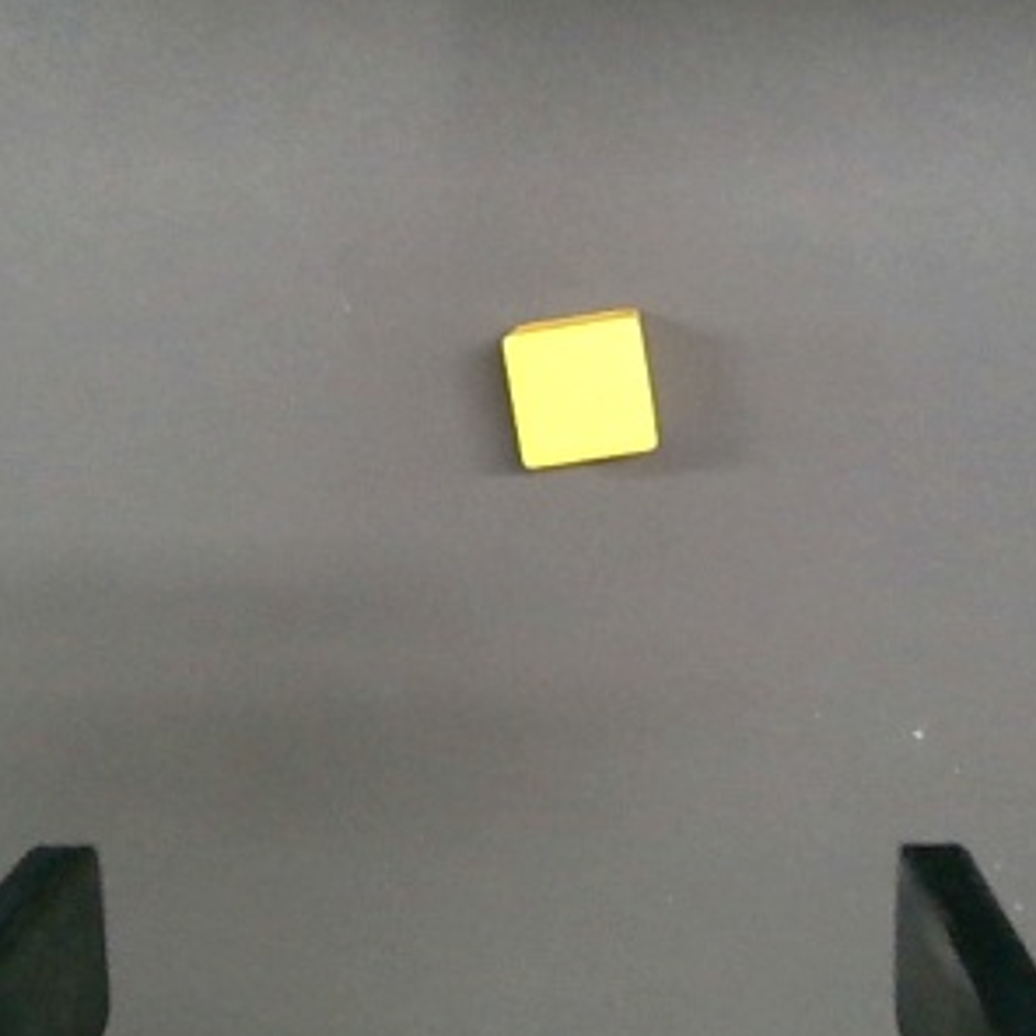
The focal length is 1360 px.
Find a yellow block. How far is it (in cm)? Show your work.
Position in the image: (579, 383)
Edges: (570, 320), (591, 458)
Span in pixels = sqrt((591 - 570)^2 + (458 - 320)^2) = 140 px
True span: about 5.1 cm
Distance from the camera = focal length * true span / span in pixels = 1360 * 5.1 / 140 = 49.5 cm
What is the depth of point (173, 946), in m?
0.59
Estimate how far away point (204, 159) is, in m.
0.54
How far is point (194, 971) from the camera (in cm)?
58.8
